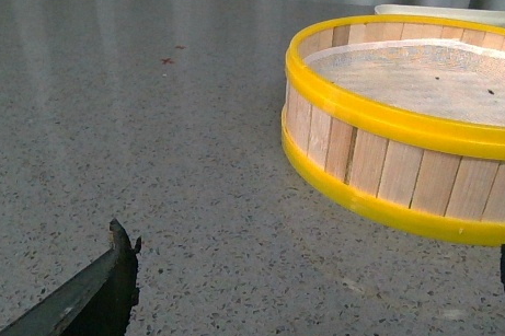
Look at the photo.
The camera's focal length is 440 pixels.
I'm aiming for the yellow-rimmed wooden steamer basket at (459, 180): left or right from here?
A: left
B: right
B
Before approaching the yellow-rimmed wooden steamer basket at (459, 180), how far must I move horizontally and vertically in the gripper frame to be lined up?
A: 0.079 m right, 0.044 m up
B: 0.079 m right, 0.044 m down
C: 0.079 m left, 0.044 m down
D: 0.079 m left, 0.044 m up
B
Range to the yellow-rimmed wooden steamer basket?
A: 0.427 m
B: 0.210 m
B
